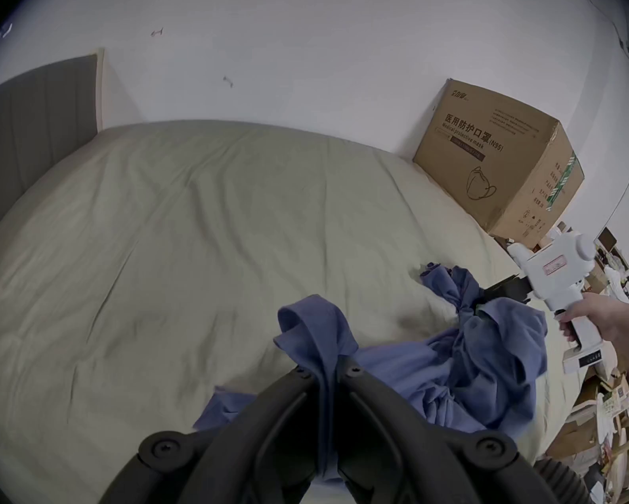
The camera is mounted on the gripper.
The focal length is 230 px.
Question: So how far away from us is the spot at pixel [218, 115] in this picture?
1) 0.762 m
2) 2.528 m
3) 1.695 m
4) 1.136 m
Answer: 1) 0.762 m

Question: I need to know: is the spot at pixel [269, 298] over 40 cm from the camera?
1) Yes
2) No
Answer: 2) No

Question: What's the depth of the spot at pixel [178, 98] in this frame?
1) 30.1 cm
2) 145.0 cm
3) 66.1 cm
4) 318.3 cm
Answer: 3) 66.1 cm

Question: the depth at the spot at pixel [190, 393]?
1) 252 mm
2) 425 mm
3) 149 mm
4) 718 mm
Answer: 3) 149 mm

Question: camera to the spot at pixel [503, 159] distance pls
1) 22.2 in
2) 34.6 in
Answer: 1) 22.2 in

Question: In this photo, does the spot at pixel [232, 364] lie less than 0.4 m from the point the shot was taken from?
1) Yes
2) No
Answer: 1) Yes

